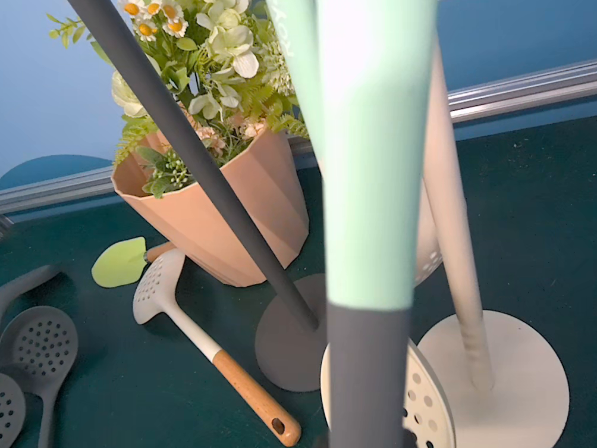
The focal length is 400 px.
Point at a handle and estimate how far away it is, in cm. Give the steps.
Position in the image: (280, 421)
Edge pixels: (214, 357), (298, 440)
Size in pixels = sqrt((298 - 214)^2 + (440 - 357)^2) = 118 px
Real size: about 12.4 cm
Distance = focal length * real size / size in pixels = 400 * 12.4 / 118 = 42.0 cm
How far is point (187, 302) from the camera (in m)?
0.551
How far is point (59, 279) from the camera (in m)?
0.666
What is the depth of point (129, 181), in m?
0.467
